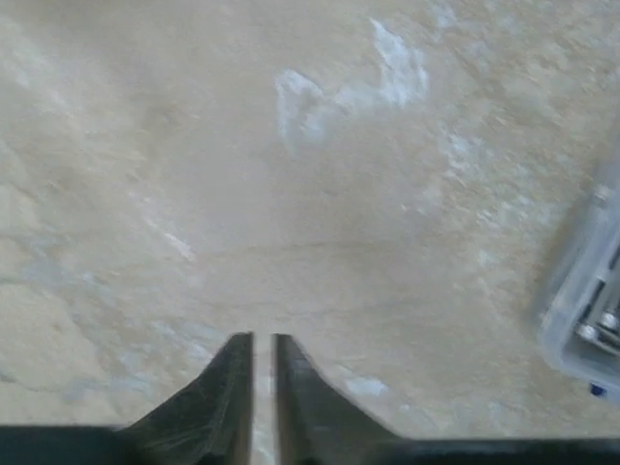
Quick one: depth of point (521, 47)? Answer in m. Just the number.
0.210
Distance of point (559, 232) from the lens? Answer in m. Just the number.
0.219
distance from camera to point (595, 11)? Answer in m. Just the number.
0.207
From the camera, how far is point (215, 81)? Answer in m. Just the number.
0.217
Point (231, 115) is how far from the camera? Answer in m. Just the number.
0.219
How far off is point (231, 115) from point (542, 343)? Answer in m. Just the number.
0.141
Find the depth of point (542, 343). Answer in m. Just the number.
0.201
